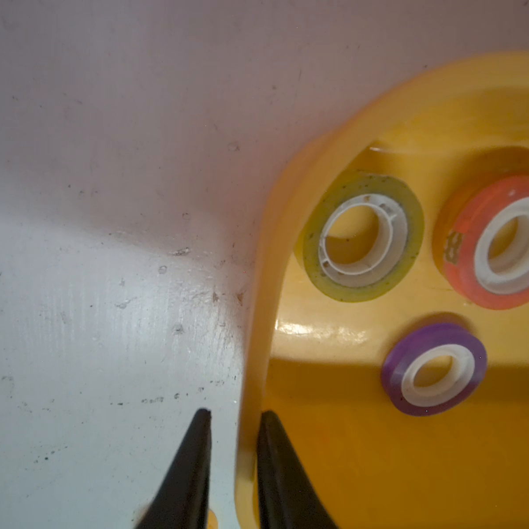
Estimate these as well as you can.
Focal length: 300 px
Input: In tool terms, how much left/right and up/down until the tool tip points at the orange-pink tape roll at (454,263), in inches?
Output: 3.8 to the right / 1.2 up
Input: Do you know how far the fingertips are from the purple tape roll at (392,370), in inches? Number only.
Output: 4.2
Input: how far away is the orange-pink tape roll at (454,263) from the camera in this shot
Answer in inches. Number only.
Output: 5.0
